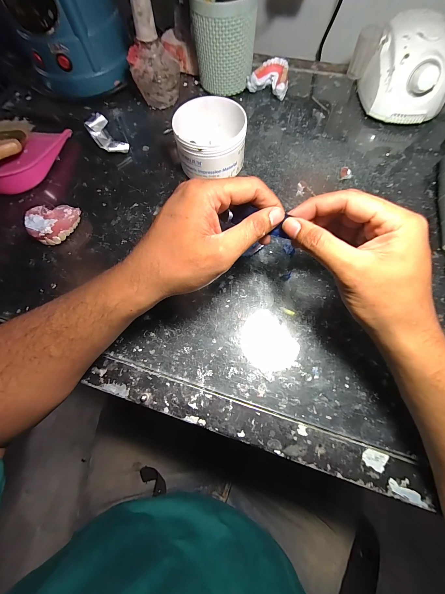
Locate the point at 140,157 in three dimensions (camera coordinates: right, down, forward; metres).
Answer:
(-0.124, -0.211, 0.359)

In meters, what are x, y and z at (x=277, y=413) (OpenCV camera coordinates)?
(0.054, 0.113, 0.230)

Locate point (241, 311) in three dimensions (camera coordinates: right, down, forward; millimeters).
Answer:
(22, 16, 267)

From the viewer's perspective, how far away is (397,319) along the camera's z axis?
0.555 feet

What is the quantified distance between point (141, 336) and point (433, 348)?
0.831 ft

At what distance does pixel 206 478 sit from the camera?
15.76 inches

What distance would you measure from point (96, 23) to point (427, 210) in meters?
0.546

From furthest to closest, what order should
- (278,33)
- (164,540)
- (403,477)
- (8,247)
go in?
(278,33) → (8,247) → (164,540) → (403,477)

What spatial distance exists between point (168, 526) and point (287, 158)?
0.497 meters

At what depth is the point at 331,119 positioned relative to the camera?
1.242ft

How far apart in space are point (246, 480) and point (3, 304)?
443 millimetres

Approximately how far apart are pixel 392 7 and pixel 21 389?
69.4cm

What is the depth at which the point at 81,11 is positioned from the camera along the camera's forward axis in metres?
0.332

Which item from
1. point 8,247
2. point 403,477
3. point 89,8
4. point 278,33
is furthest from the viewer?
point 278,33

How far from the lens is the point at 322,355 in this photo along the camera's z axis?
0.247m

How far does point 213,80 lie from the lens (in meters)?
0.386

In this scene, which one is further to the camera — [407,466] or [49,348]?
[407,466]

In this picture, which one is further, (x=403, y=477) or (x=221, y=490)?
(x=221, y=490)

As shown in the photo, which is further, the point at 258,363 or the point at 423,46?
the point at 423,46

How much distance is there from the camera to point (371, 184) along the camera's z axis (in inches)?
12.85

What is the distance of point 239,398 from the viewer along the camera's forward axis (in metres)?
0.236

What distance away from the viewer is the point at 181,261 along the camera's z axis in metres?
0.174

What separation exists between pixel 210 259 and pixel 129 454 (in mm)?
408
